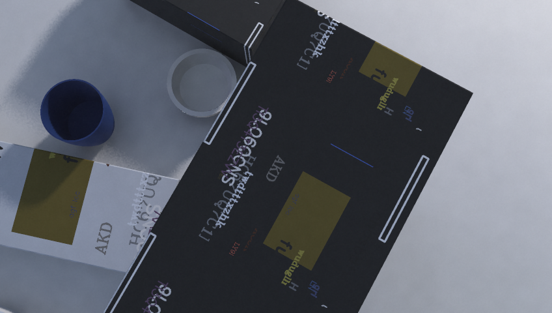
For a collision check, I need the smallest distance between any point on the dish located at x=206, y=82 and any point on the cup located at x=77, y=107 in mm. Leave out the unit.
45
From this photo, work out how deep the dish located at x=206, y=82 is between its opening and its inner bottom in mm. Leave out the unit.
15
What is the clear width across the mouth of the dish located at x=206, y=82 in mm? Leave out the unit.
47
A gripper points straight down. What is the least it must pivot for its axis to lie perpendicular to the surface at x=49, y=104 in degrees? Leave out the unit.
87
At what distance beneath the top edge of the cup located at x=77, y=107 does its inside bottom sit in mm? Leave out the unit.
44
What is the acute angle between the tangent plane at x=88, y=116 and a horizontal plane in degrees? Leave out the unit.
0
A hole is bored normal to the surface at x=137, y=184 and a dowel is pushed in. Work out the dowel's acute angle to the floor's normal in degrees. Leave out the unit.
0
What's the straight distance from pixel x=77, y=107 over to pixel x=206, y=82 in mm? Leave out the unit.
103
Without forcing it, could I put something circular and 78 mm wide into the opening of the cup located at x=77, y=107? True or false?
False.
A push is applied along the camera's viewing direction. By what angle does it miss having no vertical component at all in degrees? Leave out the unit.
81
